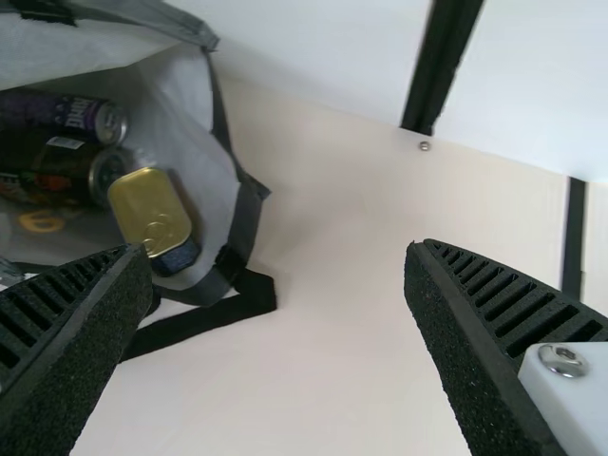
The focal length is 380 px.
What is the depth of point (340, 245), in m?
0.373
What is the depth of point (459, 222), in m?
0.385
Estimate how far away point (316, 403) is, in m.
0.301
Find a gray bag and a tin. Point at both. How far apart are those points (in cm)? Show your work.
Gray bag: at (245, 221), depth ~ 32.6 cm
Tin: at (150, 208), depth ~ 34.3 cm
Difference across the image ~ 9.1 cm
Depth difference = 34.3 - 32.6 = 1.7 cm
Distance = sqrt(difference across the image**2 + depth difference**2) = sqrt(9.1**2 + 1.7**2) = 9.3 cm
